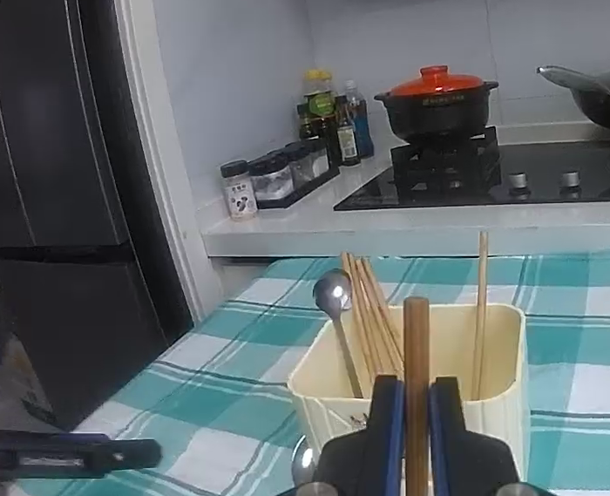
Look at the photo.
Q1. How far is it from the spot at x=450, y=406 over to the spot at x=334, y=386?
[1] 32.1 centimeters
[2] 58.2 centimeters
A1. 1

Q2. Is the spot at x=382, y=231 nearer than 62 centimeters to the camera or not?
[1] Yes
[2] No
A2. 2

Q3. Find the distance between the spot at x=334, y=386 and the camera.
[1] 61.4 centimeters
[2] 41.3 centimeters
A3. 2

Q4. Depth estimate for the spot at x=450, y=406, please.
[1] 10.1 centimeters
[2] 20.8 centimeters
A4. 1

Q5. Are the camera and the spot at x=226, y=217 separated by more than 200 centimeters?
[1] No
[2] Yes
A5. 1

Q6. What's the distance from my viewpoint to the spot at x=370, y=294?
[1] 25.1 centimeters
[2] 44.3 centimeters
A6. 2

